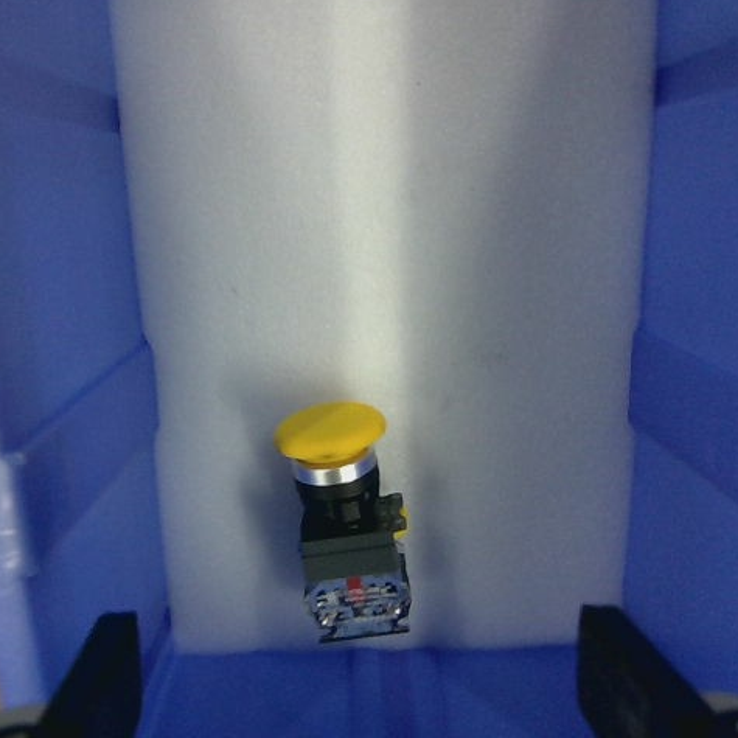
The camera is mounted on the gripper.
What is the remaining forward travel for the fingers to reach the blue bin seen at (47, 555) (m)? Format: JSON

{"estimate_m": 0.033}

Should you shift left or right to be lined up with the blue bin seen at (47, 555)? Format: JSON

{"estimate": "left"}

